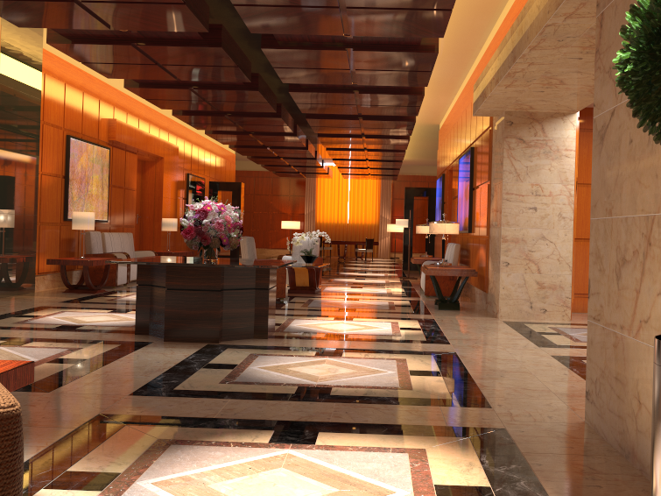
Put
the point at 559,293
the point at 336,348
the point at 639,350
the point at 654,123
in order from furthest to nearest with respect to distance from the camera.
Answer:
the point at 559,293, the point at 336,348, the point at 639,350, the point at 654,123

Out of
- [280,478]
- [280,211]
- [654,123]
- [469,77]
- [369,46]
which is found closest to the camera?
[654,123]

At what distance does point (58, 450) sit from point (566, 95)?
23.0 ft

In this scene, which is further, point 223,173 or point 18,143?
point 223,173

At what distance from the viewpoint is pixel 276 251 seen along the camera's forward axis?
115 feet

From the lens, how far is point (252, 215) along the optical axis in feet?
115

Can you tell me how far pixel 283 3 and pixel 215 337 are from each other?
10.8ft

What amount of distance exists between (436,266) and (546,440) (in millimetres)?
7424

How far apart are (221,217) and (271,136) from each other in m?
10.7

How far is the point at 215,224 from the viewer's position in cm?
771

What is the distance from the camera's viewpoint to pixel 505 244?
1012cm

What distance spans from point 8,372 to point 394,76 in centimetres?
870

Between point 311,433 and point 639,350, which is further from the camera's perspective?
point 311,433

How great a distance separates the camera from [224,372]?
231 inches

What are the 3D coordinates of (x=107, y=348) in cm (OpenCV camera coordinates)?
(-194, 87, 687)

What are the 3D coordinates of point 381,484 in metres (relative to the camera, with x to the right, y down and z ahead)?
(0.22, 1.01, 3.33)

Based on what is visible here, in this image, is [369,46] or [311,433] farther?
[369,46]

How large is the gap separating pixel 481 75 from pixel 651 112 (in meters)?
7.76

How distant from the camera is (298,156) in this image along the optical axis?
22.9 meters

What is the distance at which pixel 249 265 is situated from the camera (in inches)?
281

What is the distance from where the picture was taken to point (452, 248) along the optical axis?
44.2 ft

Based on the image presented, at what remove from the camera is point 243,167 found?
35.2 metres

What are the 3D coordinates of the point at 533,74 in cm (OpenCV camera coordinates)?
(206, -176, 776)
